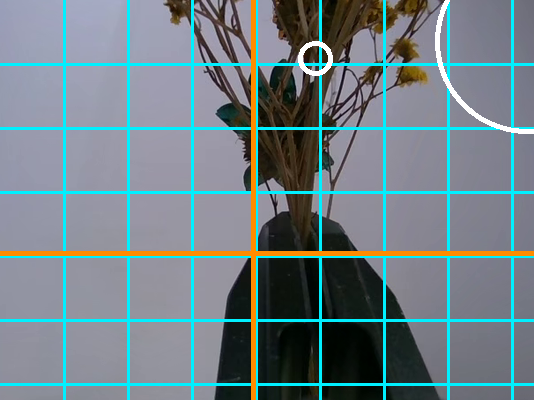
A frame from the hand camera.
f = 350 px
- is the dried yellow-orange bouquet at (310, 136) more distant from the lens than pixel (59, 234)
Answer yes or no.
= No.
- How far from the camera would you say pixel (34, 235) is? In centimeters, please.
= 43.9
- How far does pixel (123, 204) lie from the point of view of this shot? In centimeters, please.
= 49.1
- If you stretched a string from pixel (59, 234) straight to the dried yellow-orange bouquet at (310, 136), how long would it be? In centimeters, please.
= 46.5
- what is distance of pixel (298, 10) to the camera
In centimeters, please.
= 9.2
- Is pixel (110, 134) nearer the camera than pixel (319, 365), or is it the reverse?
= pixel (319, 365)
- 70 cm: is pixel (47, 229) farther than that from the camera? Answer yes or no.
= No.
